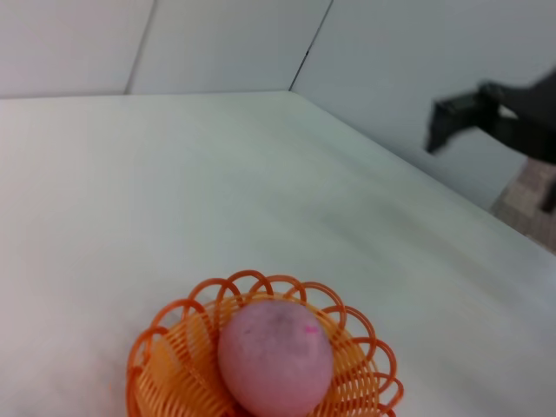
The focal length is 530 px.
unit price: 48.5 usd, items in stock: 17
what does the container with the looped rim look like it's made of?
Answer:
orange plastic
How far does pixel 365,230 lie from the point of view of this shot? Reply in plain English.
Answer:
The camera is 21.2 in from pixel 365,230.
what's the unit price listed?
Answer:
48.5 usd
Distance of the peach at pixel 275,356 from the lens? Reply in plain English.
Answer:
Close to 10.1 in.
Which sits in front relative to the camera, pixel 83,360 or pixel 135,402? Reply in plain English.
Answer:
Looks like pixel 135,402.
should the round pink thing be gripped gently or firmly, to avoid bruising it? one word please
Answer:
gently
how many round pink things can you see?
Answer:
there is one round pink thing.
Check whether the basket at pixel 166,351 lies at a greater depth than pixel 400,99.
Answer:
no
